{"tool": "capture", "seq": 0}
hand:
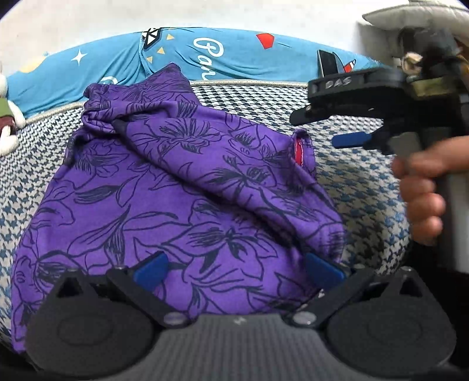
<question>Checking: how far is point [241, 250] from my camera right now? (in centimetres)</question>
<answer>That's 15.9 cm.</answer>
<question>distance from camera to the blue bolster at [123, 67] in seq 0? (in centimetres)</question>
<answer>The depth is 45.0 cm.</answer>
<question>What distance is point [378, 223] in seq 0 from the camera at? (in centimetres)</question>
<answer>19.9 cm or so.</answer>
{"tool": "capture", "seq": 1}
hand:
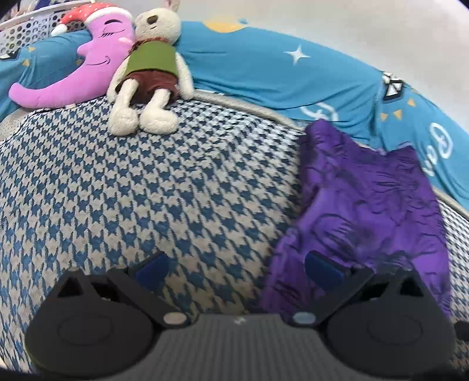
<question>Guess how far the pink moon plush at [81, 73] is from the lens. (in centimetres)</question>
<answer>About 31.7 cm.</answer>
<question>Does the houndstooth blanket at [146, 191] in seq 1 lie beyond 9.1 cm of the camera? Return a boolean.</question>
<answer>true</answer>
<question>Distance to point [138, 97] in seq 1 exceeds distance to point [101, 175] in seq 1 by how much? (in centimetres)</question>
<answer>Around 11.0 cm, I think.</answer>
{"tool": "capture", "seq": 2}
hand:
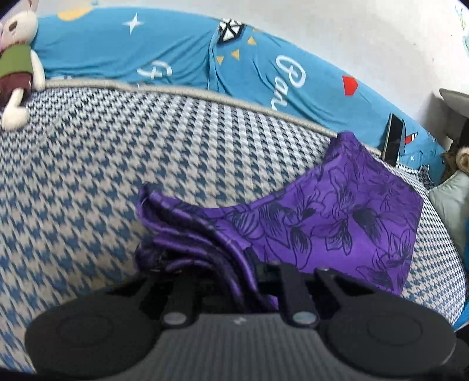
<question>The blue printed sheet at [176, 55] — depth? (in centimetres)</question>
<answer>It's roughly 37.3 cm from the lens.</answer>
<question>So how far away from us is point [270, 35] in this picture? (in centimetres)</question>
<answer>It's about 40.0 cm away.</answer>
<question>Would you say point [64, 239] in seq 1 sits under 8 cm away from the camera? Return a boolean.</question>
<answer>false</answer>
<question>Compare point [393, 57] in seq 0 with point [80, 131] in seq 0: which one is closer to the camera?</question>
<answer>Point [80, 131] in seq 0 is nearer.</answer>
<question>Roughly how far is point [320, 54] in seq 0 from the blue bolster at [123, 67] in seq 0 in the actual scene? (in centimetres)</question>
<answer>Best guess: 60.4 cm.</answer>
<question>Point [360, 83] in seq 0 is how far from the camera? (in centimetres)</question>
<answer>It's 12.2 cm away.</answer>
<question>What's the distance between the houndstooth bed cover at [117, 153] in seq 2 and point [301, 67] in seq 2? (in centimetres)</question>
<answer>That's roughly 42.2 cm.</answer>
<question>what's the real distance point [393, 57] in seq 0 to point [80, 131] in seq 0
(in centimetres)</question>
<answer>Just about 127.7 cm.</answer>
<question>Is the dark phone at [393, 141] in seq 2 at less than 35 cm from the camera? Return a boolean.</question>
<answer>false</answer>
